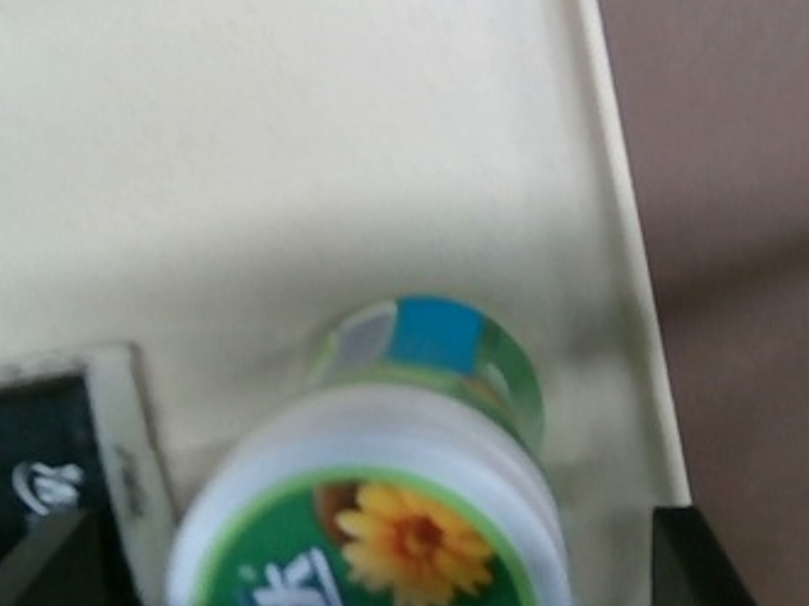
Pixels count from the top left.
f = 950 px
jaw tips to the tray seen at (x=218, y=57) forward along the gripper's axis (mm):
53
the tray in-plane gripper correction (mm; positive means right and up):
-38, 76
